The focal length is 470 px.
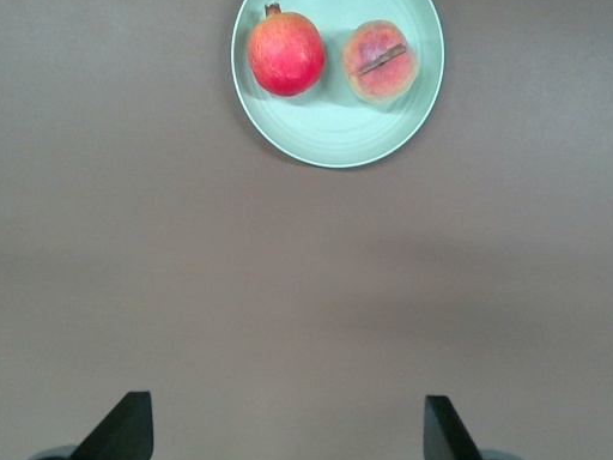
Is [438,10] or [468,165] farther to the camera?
[468,165]

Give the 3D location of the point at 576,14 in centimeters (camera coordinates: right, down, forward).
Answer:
(30.4, -24.2, 50.9)

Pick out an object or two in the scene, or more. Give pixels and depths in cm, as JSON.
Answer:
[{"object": "green plate", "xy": [339, 132], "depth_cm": 52.7}]

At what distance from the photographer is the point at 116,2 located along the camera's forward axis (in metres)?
0.49

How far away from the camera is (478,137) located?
53.7cm

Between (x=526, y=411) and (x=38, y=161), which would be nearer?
(x=38, y=161)

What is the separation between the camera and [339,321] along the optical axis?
1.921 ft

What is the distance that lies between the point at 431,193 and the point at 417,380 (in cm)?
25.1

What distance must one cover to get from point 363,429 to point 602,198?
43.1 centimetres

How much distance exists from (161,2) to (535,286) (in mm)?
554

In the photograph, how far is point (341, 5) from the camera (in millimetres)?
497

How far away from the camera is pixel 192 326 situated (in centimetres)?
58.1

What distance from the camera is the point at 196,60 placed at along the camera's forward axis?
50.9 cm

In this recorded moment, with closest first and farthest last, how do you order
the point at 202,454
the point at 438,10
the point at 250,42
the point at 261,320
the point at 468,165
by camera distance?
1. the point at 250,42
2. the point at 438,10
3. the point at 468,165
4. the point at 261,320
5. the point at 202,454

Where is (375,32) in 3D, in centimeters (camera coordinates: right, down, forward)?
(6.7, -19.0, 44.7)

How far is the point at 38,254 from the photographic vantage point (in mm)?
553

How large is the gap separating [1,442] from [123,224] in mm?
345

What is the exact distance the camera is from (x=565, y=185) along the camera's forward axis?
0.55m
